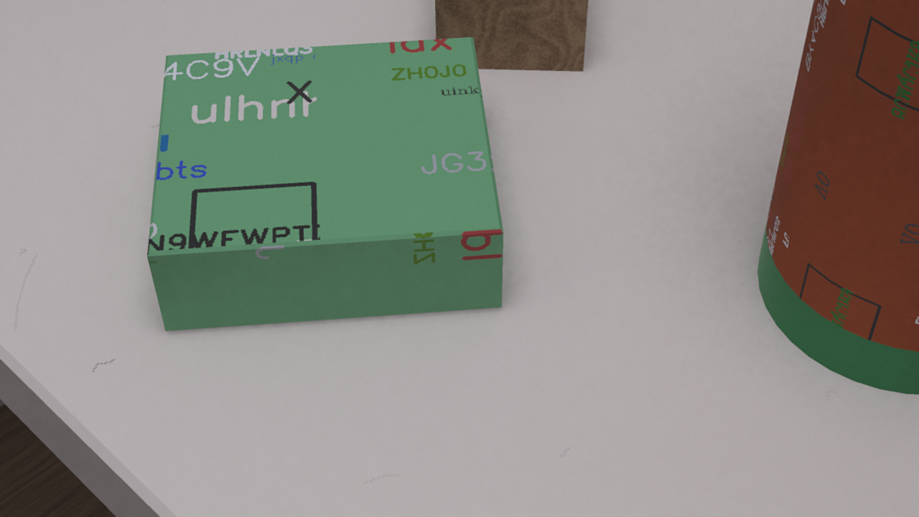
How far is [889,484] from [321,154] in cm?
15.1

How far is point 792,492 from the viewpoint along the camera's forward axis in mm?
300

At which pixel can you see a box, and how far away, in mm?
(324,185), 328 mm

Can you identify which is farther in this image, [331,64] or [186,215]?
[331,64]

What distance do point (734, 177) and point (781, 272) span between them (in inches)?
2.05

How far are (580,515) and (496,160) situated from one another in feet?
0.373

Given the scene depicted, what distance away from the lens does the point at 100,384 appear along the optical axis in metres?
0.322

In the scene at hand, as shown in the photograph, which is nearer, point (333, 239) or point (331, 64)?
point (333, 239)

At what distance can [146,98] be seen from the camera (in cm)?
39.4

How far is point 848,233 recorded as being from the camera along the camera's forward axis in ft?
0.968

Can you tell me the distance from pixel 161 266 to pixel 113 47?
119 millimetres

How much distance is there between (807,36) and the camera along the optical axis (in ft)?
0.965

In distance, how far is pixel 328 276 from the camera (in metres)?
0.323

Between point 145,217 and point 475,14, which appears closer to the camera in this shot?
point 145,217

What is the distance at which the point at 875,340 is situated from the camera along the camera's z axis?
30.9 centimetres

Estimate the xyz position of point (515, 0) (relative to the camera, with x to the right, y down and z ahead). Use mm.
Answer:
(15, -71, 384)

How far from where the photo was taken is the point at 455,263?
0.324 metres

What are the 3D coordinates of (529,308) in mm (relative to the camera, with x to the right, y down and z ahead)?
(17, 12, 337)
